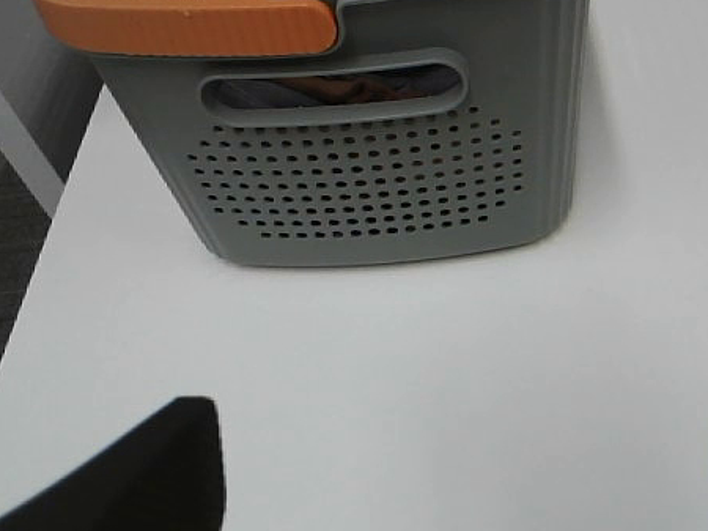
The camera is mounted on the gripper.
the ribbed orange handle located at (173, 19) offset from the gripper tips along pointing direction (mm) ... 237
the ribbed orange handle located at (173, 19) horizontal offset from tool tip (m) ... 0.119 to the left
